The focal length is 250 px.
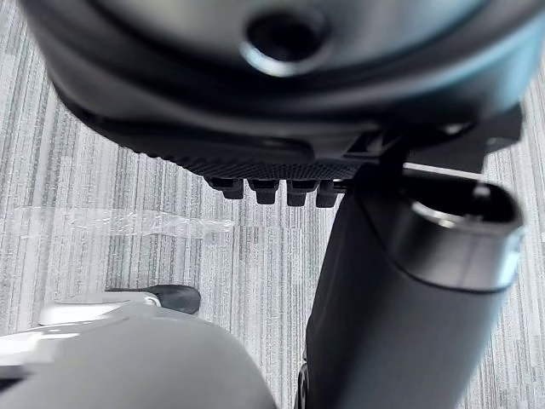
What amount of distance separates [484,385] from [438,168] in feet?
3.20

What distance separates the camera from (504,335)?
74.0cm

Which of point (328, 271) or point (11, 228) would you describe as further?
point (11, 228)

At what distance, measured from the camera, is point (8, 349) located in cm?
15.6

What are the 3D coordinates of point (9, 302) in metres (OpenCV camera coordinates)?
(-0.534, 0.166, 0.484)

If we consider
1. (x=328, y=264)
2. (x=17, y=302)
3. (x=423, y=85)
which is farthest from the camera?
(x=17, y=302)

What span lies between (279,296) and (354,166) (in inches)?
23.80

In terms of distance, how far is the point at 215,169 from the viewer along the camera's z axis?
9.2 centimetres

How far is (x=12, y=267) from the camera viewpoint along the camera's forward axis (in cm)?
48.9

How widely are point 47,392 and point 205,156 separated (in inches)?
6.16

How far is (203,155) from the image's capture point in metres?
0.07

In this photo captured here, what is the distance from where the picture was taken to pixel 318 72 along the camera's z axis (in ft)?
0.17

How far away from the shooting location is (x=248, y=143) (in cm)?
6.5

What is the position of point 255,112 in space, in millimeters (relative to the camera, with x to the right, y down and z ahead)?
(-6, -23, 57)

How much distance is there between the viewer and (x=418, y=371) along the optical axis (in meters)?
0.05

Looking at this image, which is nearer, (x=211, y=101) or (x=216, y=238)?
(x=211, y=101)

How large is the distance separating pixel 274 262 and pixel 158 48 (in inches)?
23.84

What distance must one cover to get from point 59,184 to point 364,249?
674 mm

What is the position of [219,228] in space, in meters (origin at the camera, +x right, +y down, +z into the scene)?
(-0.153, 0.028, 0.602)

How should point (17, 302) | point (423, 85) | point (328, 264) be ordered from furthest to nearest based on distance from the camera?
point (17, 302), point (328, 264), point (423, 85)

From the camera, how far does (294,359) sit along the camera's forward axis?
2.074 ft

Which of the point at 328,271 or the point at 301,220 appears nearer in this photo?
the point at 328,271

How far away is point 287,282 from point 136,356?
0.49 m
